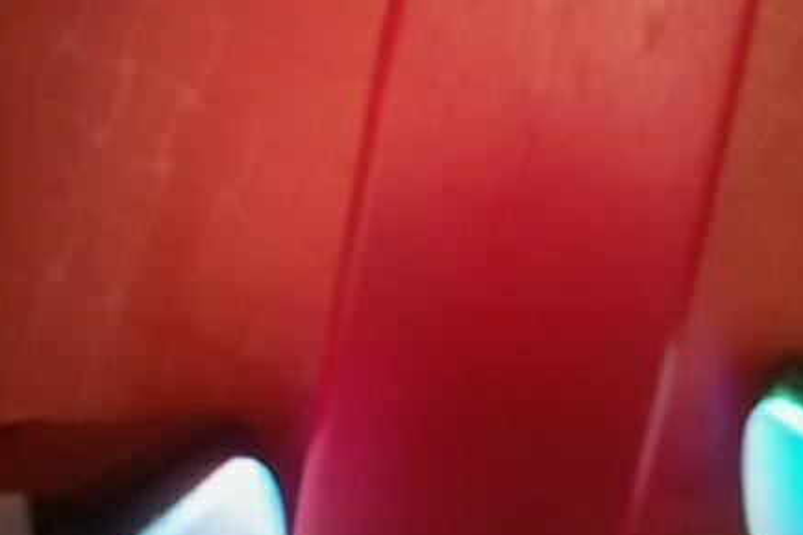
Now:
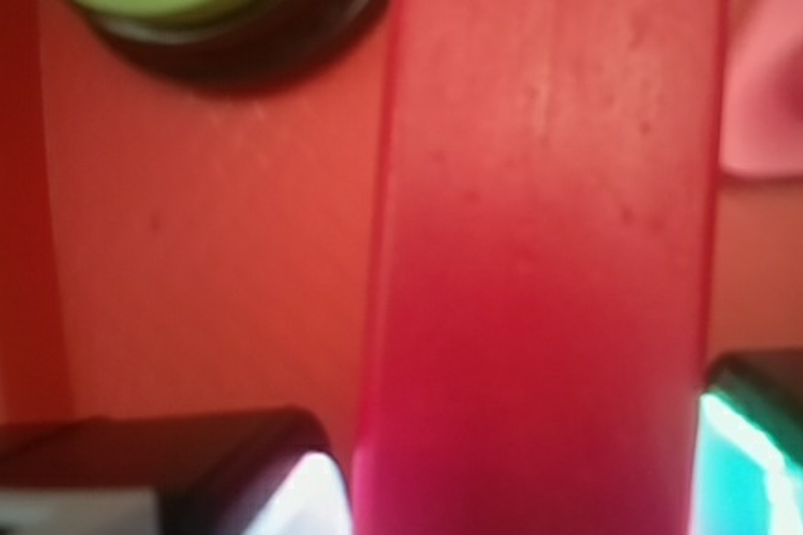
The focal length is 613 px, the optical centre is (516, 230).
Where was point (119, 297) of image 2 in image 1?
out of view
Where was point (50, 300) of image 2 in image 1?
out of view
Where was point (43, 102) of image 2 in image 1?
out of view
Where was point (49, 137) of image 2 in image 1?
out of view
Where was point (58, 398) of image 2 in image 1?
out of view
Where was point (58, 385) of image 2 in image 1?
out of view
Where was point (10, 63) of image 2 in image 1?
out of view
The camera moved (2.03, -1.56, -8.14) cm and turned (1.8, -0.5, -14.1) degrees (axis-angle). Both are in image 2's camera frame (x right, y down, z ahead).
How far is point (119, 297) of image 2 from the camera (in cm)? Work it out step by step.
Match in image 1: out of view, so can't triangulate
Depth by eye ≈ 14.3 cm
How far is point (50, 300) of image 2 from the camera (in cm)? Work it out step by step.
Match in image 1: out of view, so can't triangulate
Depth by eye ≈ 14.0 cm
